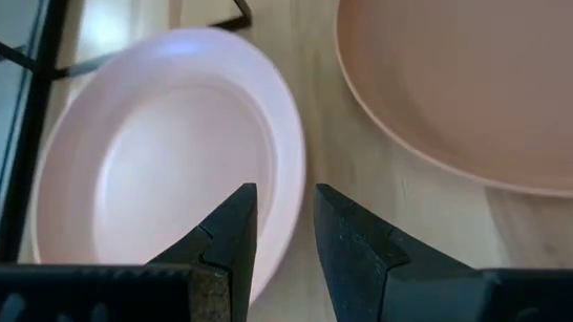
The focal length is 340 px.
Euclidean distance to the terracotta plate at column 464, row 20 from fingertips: 152 millimetres
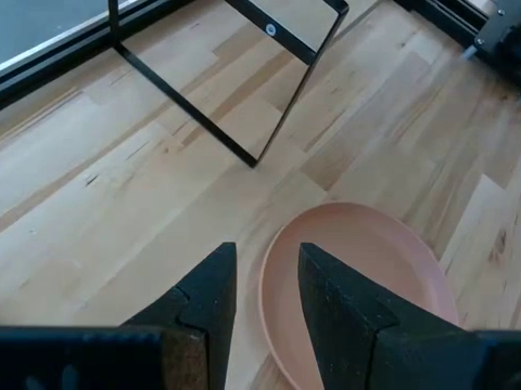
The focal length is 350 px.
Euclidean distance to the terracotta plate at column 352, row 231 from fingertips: 262 millimetres
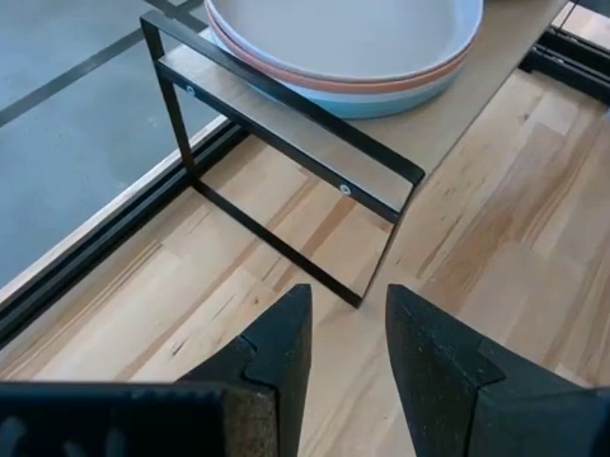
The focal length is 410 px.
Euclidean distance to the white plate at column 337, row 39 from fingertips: 247 millimetres
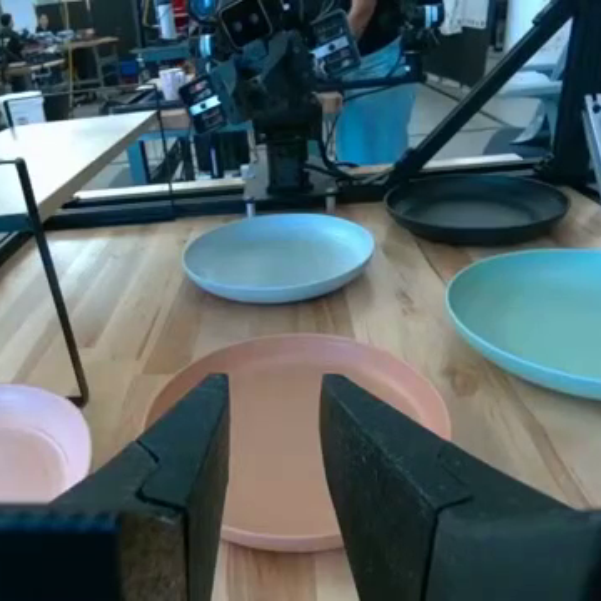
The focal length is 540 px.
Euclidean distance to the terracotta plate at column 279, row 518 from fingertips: 208 millimetres
